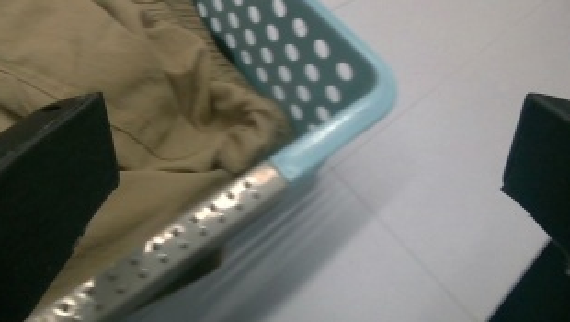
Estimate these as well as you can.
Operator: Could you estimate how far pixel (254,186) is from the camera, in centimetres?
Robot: 12.2cm
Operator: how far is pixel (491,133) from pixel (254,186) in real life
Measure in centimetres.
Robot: 19.6cm
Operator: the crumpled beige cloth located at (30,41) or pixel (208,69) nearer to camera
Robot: the crumpled beige cloth located at (30,41)
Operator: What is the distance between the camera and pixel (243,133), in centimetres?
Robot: 16.6cm
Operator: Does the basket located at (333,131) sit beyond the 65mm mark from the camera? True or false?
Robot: true
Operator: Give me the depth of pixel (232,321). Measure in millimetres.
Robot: 178mm
